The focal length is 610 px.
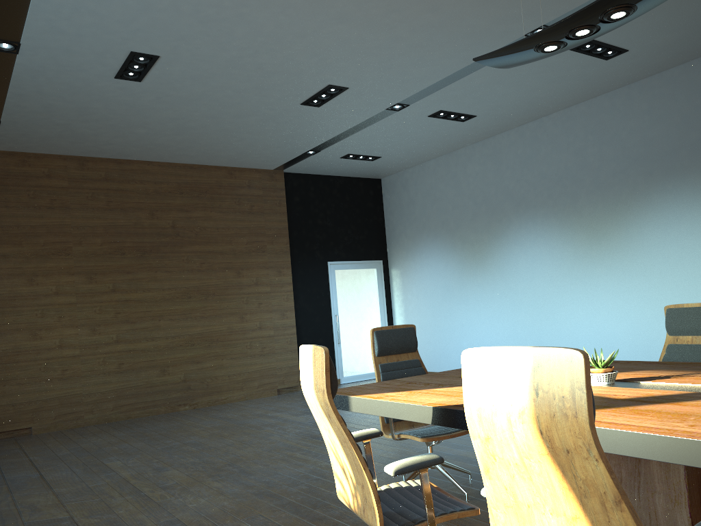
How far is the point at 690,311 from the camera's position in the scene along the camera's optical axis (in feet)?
12.8

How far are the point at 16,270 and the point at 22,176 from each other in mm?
1259

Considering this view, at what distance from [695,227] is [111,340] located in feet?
24.7

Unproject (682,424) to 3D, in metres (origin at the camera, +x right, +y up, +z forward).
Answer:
(1.06, -0.43, 1.95)

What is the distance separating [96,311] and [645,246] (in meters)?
7.19

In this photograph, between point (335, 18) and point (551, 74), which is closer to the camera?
point (335, 18)

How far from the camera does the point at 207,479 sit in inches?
192

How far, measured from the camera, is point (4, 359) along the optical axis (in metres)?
7.75

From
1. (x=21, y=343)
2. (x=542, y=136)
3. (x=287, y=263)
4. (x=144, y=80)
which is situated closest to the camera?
(x=144, y=80)

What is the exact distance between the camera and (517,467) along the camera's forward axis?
1606 millimetres

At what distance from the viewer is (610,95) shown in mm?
7537

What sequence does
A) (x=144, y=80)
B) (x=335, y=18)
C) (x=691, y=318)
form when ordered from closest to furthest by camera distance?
1. (x=691, y=318)
2. (x=335, y=18)
3. (x=144, y=80)

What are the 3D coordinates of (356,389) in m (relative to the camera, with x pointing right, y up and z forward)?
(0.03, -0.57, 3.51)

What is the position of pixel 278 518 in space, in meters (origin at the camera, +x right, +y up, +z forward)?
(-0.45, -1.42, 3.78)

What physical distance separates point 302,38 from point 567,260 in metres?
4.72

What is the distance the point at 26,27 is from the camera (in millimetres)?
4836

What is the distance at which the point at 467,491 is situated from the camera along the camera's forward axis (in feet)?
13.2

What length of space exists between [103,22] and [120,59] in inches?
27.5

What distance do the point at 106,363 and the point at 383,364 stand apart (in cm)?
551

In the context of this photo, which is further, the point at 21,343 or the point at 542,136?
the point at 542,136

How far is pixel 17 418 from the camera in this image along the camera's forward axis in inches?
306

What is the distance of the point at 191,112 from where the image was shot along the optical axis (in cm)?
707

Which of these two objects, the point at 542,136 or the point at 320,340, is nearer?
the point at 542,136
